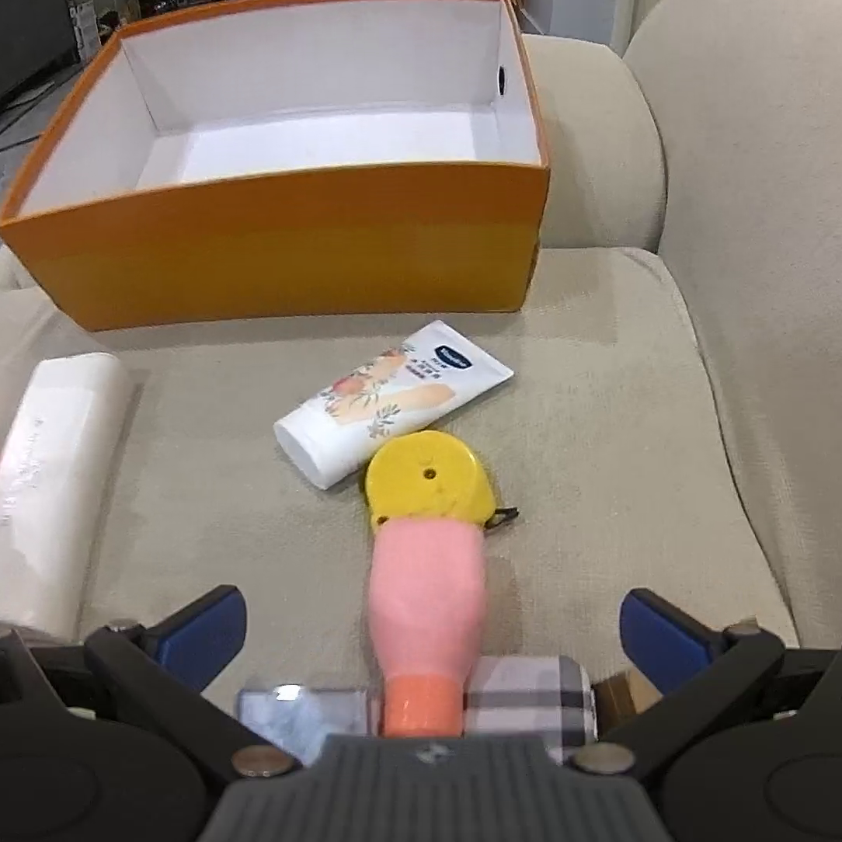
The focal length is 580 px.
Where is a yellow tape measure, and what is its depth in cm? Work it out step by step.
Position in the image: (429, 472)
Edges: (365, 480), (488, 479)
Apparent span = √((488 − 365)² + (480 − 479)²) = 123 px
Physical span ≈ 5.2 cm
Distance from the camera = focal length × physical span ÷ apparent span = 580 × 5.2 ÷ 123 = 24.5 cm
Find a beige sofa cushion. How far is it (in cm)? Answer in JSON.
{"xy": [601, 437], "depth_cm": 29.0}
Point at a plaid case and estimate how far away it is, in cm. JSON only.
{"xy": [541, 697], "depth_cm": 19.5}
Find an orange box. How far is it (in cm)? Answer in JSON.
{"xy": [325, 150], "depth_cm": 38.9}
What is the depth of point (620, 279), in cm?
37.6
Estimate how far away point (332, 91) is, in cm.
38.8
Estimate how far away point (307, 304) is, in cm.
32.3
